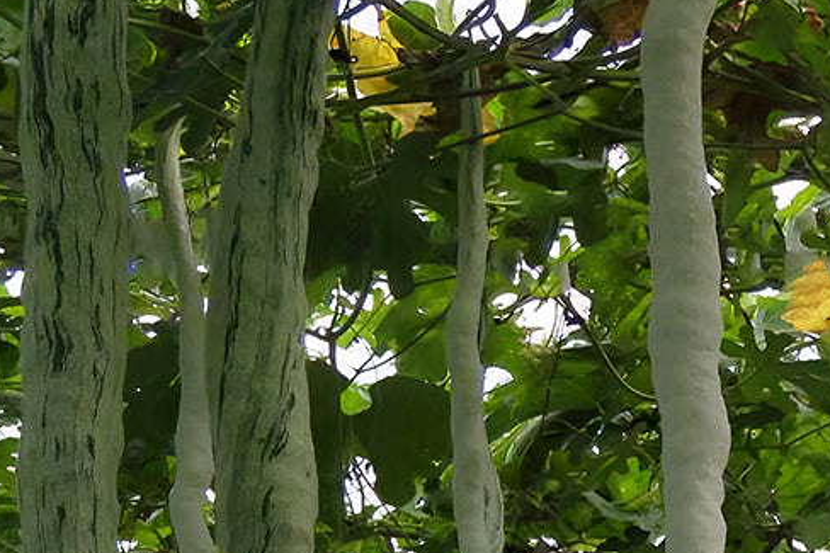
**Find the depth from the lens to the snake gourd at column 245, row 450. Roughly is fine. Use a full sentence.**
The range from the camera to the snake gourd at column 245, row 450 is 172cm.

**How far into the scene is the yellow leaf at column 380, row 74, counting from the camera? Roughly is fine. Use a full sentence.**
The distance between the lens and the yellow leaf at column 380, row 74 is 227cm.

